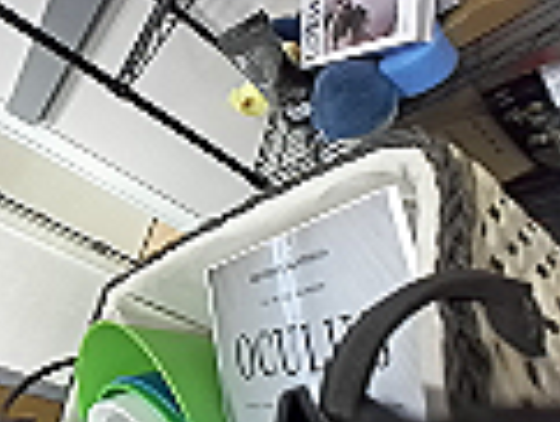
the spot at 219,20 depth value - 44 inches
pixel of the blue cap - 349,95
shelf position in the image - 122,76
